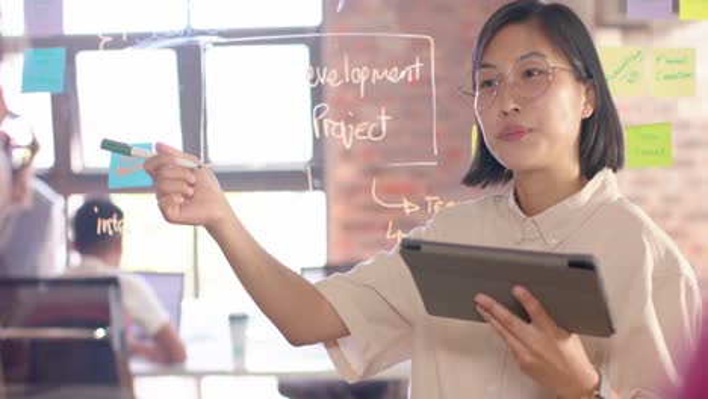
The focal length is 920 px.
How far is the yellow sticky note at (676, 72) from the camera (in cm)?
240.4
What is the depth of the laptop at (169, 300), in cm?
247.3
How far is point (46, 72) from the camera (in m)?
2.469
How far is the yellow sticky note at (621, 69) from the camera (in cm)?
239.5
